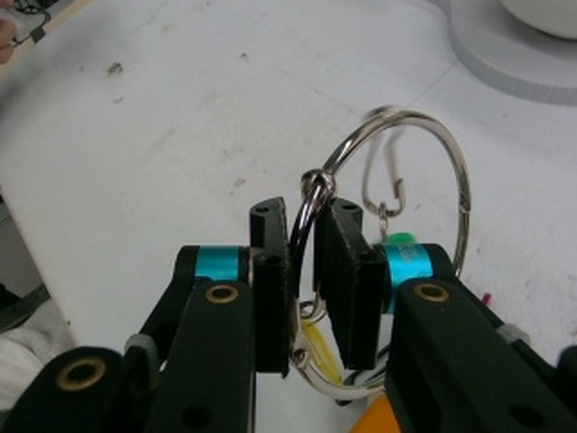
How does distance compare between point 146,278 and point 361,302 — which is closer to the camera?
point 361,302

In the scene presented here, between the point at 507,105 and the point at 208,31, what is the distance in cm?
29.0

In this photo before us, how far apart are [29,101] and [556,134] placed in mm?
503

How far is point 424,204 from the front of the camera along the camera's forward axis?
0.250m

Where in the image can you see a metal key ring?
(410, 190)

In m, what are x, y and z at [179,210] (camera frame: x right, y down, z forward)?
(-0.084, -0.005, 0.297)

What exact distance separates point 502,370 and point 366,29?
1.118ft

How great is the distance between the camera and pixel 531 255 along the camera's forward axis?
0.221 metres

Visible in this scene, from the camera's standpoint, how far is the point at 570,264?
21.4cm

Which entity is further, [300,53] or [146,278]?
[300,53]

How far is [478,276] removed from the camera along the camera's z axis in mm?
222

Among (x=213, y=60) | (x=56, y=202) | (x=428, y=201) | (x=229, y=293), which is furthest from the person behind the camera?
(x=213, y=60)

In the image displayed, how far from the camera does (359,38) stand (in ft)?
1.106

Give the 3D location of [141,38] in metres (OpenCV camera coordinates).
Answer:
(-0.166, -0.201, 0.430)

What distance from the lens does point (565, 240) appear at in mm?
220

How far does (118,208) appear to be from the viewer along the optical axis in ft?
1.030

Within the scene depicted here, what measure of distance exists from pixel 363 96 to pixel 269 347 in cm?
26.0

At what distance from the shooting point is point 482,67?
27.9 cm
